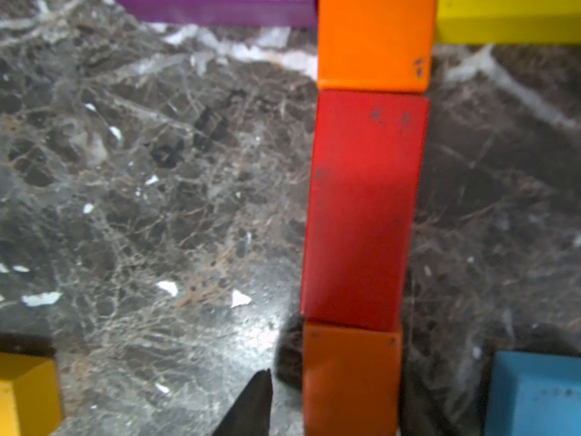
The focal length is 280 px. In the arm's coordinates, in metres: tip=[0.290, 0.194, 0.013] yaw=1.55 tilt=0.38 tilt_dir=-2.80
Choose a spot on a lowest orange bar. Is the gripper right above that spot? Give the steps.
Lowest orange bar: at (349, 426)
Spot straight below the gripper: (332, 384)
Gap right in the picture: about 0.007 m
Gap up in the picture: about -0.004 m
Picture right, in the arm's axes = (cos(yaw), sin(yaw)) = (cos(1.55), sin(1.55)) = (0.021, 1.000)
Picture up, in the arm's axes = (-sin(yaw), cos(yaw)) = (-1.000, 0.021)
Move = gap right * picture right + gap up * picture up = 0.007 * (0.021, 1.000) + (-0.004) * (-1.000, 0.021) = (0.004, 0.007) m
Goal = tip + move = (0.290, 0.194) + (0.004, 0.007) = (0.294, 0.201) m
Length of the move = sqrt(0.004^2 + 0.007^2) = 0.008 m
Lined up (within 0.02 m)? 0.008 < 0.02, so yes
